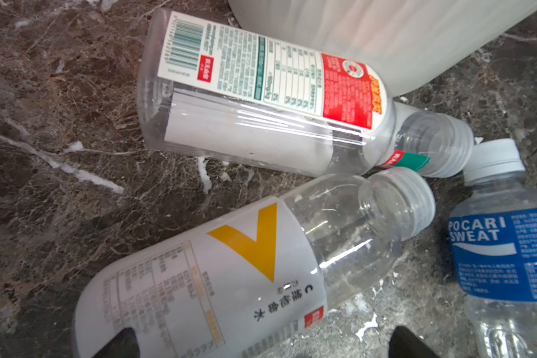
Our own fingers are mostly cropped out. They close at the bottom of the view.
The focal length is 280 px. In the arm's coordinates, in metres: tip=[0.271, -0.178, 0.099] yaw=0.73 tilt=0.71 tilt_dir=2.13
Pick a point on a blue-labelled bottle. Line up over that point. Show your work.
Blue-labelled bottle: pixel (528, 280)
Where the gripper would land: (251, 328)
Error right in the image: about 0.150 m
Error up in the image: about 0.013 m
Image right, in the arm's axes = (cos(yaw), sin(yaw)) = (cos(0.73), sin(0.73)) = (0.745, 0.667)
Image up, in the arm's axes = (-sin(yaw), cos(yaw)) = (-0.667, 0.745)
Move = error right * image right + error up * image up = 0.150 * (0.745, 0.667) + 0.013 * (-0.667, 0.745) = (0.103, 0.110) m
Goal = tip + move = (0.271, -0.178) + (0.103, 0.110) = (0.374, -0.068) m
Length of the move = sqrt(0.103^2 + 0.110^2) = 0.151 m
Lined up before the move (within 0.02 m)? 0.151 >= 0.02, so no
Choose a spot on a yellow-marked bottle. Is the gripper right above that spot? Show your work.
Yellow-marked bottle: pixel (240, 282)
Where the gripper would land: (251, 328)
Error right in the image: about -0.005 m
Error up in the image: about 0.017 m
Image right, in the arm's axes = (cos(yaw), sin(yaw)) = (cos(0.73), sin(0.73)) = (0.745, 0.667)
Image up, in the arm's axes = (-sin(yaw), cos(yaw)) = (-0.667, 0.745)
Move = error right * image right + error up * image up = -0.005 * (0.745, 0.667) + 0.017 * (-0.667, 0.745) = (-0.015, 0.009) m
Goal = tip + move = (0.271, -0.178) + (-0.015, 0.009) = (0.256, -0.169) m
Length of the move = sqrt((-0.015)^2 + 0.009^2) = 0.017 m
Lined up (within 0.02 m)? 0.017 < 0.02, so yes
